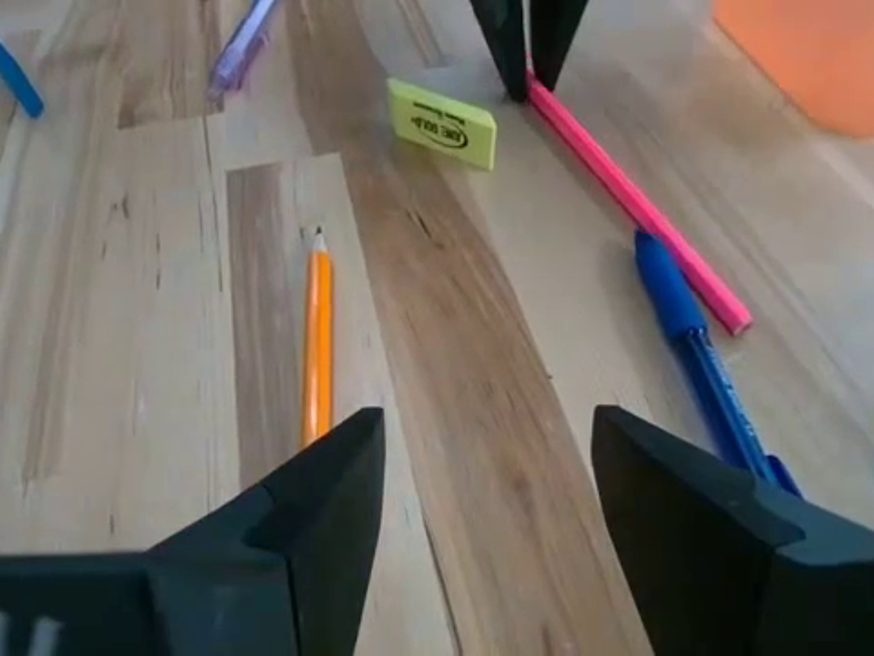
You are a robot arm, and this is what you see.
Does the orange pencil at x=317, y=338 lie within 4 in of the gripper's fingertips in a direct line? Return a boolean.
true
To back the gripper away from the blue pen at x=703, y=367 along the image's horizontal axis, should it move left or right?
left
